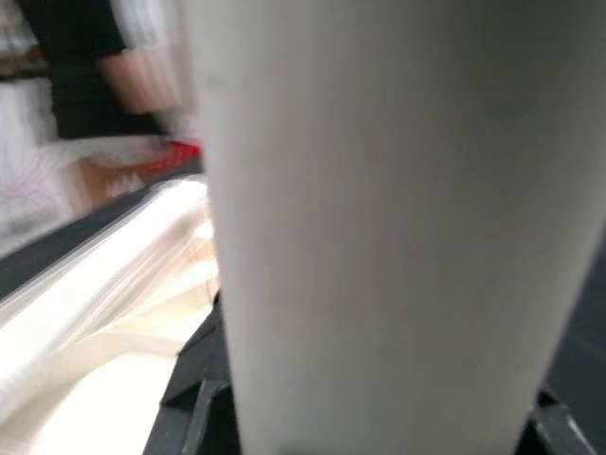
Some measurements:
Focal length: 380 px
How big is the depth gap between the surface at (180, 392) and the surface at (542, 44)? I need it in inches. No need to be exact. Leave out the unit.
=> 1
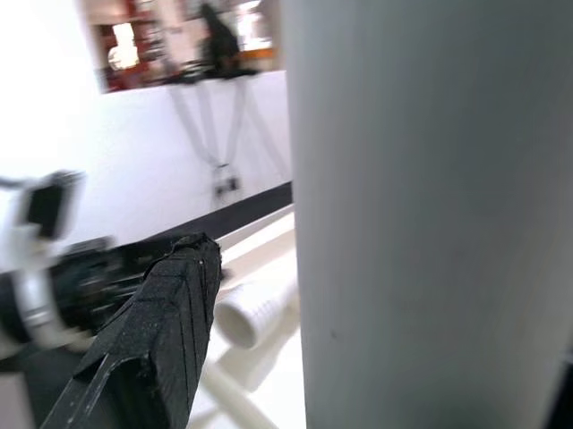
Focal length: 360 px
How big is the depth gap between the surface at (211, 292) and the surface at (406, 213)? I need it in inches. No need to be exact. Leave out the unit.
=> 2
